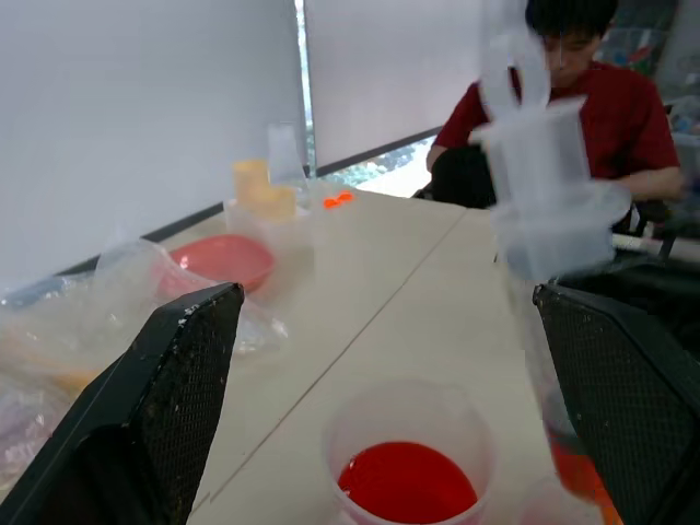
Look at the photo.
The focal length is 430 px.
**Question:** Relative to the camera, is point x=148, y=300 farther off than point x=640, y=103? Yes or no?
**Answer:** no

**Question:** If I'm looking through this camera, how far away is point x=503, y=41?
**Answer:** The camera is 127 mm from point x=503, y=41.

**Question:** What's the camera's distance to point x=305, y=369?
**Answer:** Looks like 423 mm.

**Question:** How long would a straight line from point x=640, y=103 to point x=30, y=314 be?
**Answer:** About 1286 mm, straight-line.

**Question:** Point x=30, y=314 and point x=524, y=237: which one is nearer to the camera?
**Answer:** That would be point x=524, y=237.

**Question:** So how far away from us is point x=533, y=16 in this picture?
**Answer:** Depth: 1012 mm.

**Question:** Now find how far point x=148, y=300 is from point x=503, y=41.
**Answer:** roughly 420 mm

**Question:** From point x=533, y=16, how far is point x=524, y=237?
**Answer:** I'd say 1121 mm.

